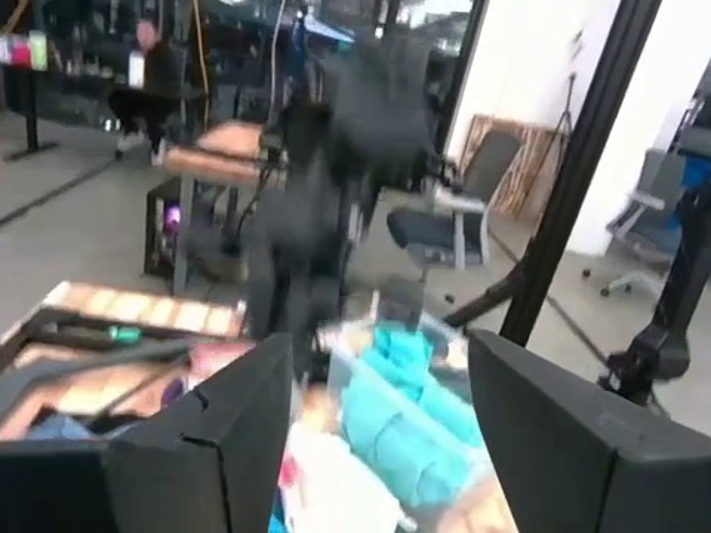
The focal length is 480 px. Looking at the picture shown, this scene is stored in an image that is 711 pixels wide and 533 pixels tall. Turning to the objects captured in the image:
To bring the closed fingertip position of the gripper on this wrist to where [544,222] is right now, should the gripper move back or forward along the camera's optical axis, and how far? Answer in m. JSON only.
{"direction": "forward", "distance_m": 0.572}

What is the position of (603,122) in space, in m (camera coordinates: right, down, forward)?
(0.309, -0.180, 0.606)

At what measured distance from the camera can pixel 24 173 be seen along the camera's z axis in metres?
3.64

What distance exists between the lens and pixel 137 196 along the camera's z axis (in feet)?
12.07

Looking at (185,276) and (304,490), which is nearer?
(304,490)

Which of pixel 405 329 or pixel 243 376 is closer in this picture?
pixel 243 376

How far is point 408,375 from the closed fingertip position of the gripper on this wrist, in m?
0.49

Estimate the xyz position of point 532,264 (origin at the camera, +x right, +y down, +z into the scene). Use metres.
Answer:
(0.253, -0.003, 0.696)

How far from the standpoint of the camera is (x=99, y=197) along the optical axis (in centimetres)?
353.2

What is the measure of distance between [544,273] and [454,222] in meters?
1.91

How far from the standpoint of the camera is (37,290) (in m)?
2.30

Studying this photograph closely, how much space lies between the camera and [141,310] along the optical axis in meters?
0.84

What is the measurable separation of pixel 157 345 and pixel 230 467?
0.73 meters

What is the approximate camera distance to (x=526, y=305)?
2.351ft

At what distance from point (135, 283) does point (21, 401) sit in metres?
2.09

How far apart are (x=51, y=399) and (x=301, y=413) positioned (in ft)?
1.08

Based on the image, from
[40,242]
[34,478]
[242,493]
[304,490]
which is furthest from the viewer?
[40,242]

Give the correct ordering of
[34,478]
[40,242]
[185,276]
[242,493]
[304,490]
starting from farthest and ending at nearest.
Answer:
[40,242] → [185,276] → [304,490] → [242,493] → [34,478]

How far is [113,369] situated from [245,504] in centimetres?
70.6

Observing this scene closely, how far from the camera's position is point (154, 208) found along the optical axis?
2520 mm

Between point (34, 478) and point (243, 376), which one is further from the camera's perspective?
point (243, 376)

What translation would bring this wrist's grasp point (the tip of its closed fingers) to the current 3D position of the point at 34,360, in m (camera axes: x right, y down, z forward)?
(-0.449, 0.109, 0.532)

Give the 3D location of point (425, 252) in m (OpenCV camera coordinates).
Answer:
(0.367, -0.074, 2.549)

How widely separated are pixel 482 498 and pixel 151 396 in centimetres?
46.3

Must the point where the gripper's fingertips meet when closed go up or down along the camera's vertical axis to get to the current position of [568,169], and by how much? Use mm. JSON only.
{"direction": "up", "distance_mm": 149}

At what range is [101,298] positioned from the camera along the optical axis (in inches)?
33.31

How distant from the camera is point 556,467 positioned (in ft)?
0.24
